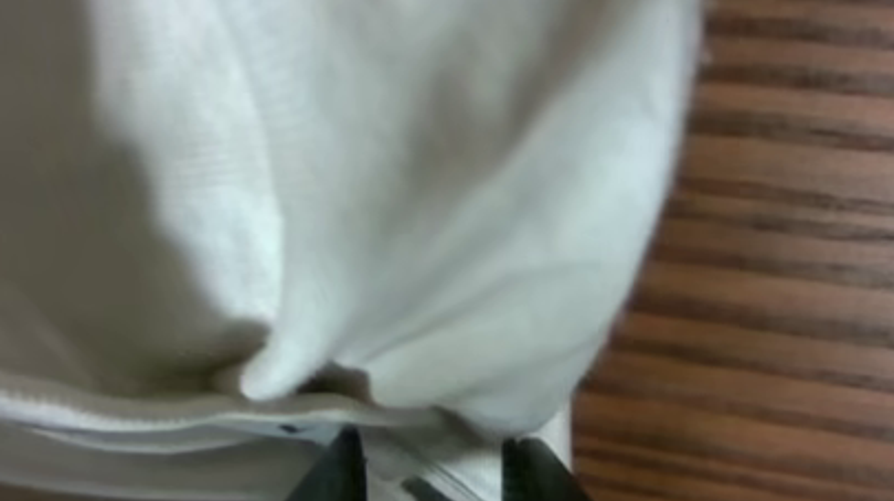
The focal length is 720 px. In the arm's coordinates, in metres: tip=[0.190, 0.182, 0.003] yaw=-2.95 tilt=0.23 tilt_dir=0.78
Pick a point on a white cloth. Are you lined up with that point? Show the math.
White cloth: at (219, 73)
Where the gripper would land: (459, 426)
Error right in the picture ≈ -0.029 m
Error up in the picture ≈ 0.049 m
Picture right, in the arm's axes = (cos(yaw), sin(yaw)) = (cos(-2.95), sin(-2.95)) = (-0.982, -0.190)
Picture up, in the arm's axes = (-sin(yaw), cos(yaw)) = (0.190, -0.982)
Move = error right × picture right + error up × picture up = -0.029 × (-0.982, -0.190) + 0.049 × (0.190, -0.982) = (0.038, -0.043) m
New position = tip + move = (0.190, 0.182) + (0.038, -0.043) = (0.228, 0.139) m
Length of the move = √(0.038² + (-0.043)²) = 0.057 m
Lined up (within 0.02 m)? 0.057 ≥ 0.02, so no
